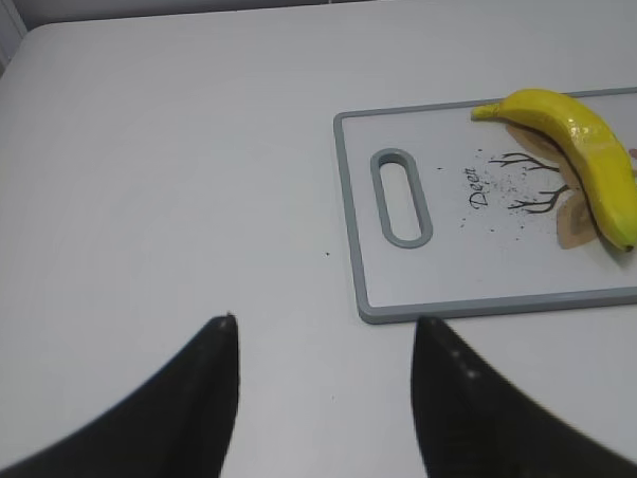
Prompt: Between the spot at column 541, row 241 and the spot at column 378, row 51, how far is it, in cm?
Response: 29.3

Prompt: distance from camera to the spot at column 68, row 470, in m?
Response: 0.064

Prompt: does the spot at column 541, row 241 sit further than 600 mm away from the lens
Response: Nope.

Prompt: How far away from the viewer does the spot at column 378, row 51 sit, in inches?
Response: 22.7

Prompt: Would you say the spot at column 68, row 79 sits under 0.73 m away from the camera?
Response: Yep.

